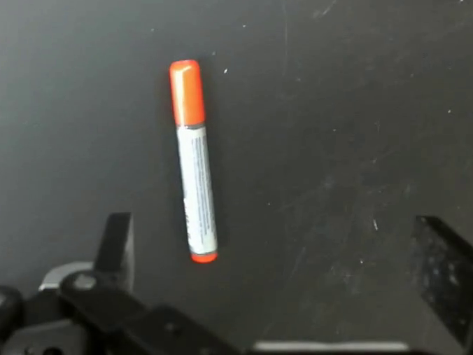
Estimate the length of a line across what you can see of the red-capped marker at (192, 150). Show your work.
Actual size: about 13.2 cm
Edges: (183, 60), (205, 262)
Size in pixels = sqrt((205 - 183)^2 + (262 - 60)^2) = 203 px
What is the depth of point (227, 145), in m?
0.333
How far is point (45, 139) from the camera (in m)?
0.313
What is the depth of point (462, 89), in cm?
34.7
